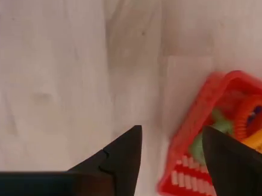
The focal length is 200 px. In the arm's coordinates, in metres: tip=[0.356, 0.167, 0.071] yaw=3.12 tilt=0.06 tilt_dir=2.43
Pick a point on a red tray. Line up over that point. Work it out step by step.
Red tray: at (255, 140)
Spot straight below the gripper: (165, 86)
Offset right in the image: about 0.071 m
Offset up in the image: about -0.031 m
Image right, in the arm's axes = (cos(yaw), sin(yaw)) = (cos(3.12), sin(3.12)) = (-1.000, 0.022)
Image up, in the arm's axes = (-sin(yaw), cos(yaw)) = (-0.022, -1.000)
Move = offset right * image right + offset up * image up = 0.071 * (-1.000, 0.022) + (-0.031) * (-0.022, -1.000) = (-0.070, 0.033) m
Goal = tip + move = (0.356, 0.167) + (-0.070, 0.033) = (0.286, 0.200) m
Length of the move = sqrt((-0.070)^2 + 0.033^2) = 0.077 m
Lined up before the move (within 0.02 m)? 0.077 >= 0.02, so no
